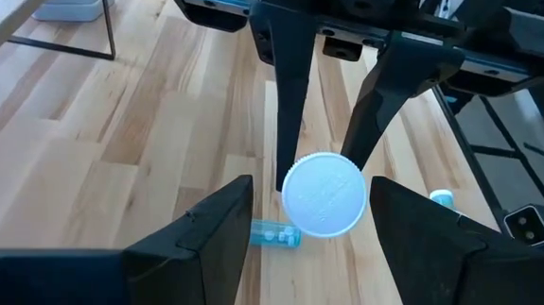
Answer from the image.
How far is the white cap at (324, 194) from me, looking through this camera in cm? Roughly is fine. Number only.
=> 9
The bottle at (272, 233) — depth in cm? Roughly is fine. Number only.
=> 30
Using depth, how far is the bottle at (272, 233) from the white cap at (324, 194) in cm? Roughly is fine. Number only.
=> 22
